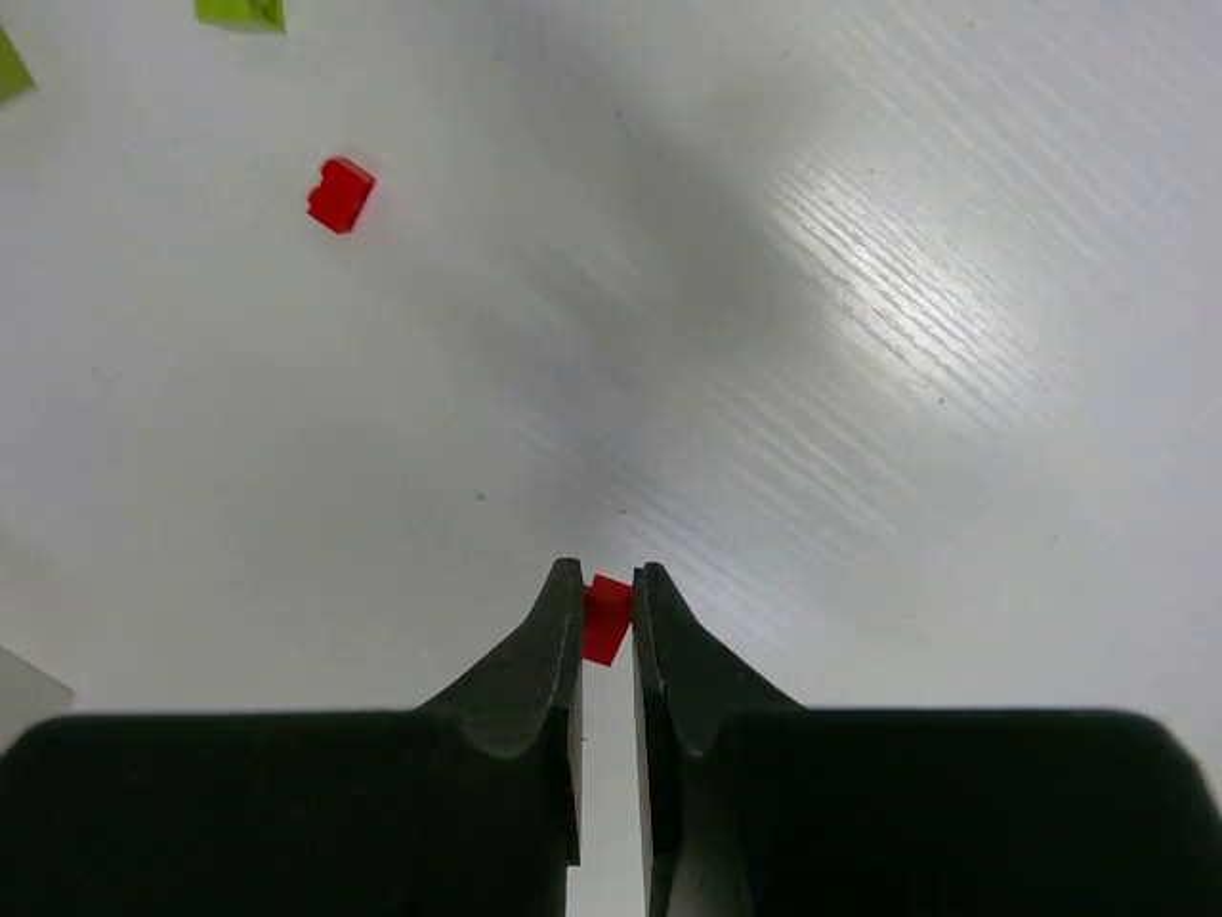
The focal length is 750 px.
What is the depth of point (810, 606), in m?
0.220
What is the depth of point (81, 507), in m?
0.236
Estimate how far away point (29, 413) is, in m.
0.225
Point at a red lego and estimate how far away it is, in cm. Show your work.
Position in the image: (337, 201)
Edge pixels: (323, 224), (354, 162)
Size in pixels = sqrt((354 - 323)^2 + (224 - 162)^2) = 69 px
Physical size: about 1.7 cm
Distance from the camera = focal length * physical size / size in pixels = 750 * 1.7 / 69 = 18.5 cm
